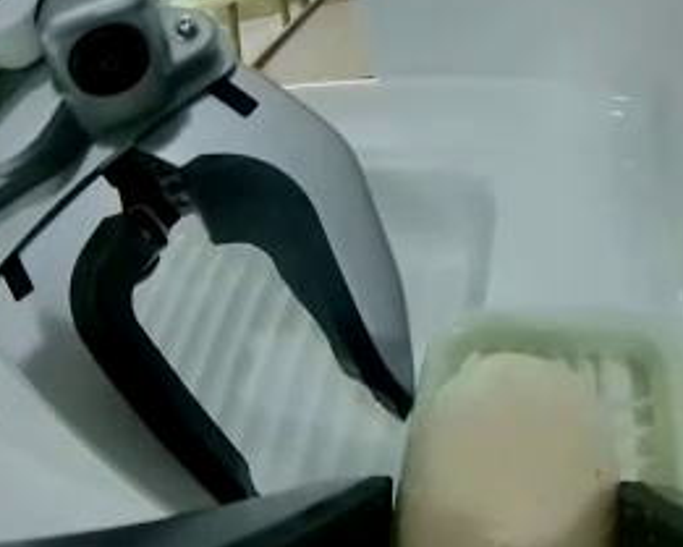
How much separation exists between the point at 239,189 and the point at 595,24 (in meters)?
0.193

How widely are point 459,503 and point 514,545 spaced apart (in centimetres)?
1.6

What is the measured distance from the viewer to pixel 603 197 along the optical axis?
149 millimetres

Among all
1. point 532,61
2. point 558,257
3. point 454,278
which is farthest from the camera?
point 532,61

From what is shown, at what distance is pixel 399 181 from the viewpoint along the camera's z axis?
0.207 m

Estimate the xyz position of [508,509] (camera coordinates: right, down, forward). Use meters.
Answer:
(0.034, 0.055, 0.076)

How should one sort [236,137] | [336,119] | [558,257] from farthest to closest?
[336,119] → [558,257] → [236,137]

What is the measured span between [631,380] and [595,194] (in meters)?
0.094

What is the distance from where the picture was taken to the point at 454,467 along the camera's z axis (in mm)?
86

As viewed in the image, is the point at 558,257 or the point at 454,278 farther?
the point at 454,278

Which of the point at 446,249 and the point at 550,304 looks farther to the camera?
the point at 446,249

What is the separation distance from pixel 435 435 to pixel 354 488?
0.023 m

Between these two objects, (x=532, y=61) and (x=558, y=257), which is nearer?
(x=558, y=257)

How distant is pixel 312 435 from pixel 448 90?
0.649 ft

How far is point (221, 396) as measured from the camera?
0.185m

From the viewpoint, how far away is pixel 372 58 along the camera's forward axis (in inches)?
9.22

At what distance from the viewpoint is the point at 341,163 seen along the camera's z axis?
0.406 ft

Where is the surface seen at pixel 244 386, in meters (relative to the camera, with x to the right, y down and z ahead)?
(-0.044, 0.048, 0.183)

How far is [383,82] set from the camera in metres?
0.238

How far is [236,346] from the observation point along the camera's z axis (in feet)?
0.644

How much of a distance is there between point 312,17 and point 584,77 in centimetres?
88.8

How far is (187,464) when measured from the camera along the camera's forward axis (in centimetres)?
10.7

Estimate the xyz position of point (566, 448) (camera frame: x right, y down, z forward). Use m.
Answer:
(0.051, 0.044, 0.079)
